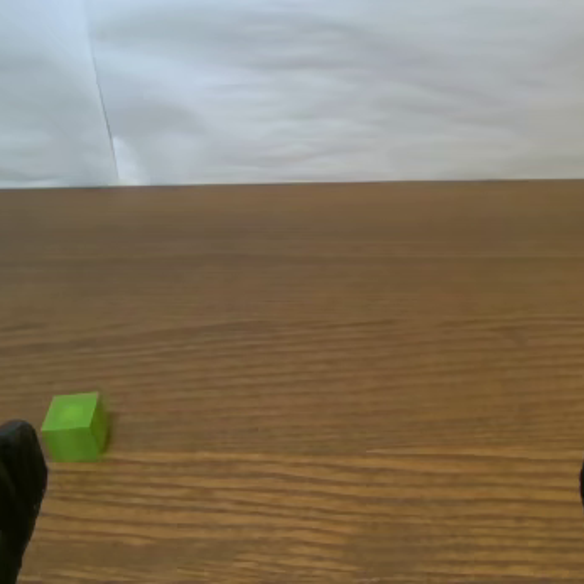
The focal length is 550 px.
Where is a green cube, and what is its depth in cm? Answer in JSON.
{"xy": [78, 422], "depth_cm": 29.7}
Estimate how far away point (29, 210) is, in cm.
59.8
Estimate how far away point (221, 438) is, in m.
0.323
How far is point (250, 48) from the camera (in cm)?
55.9
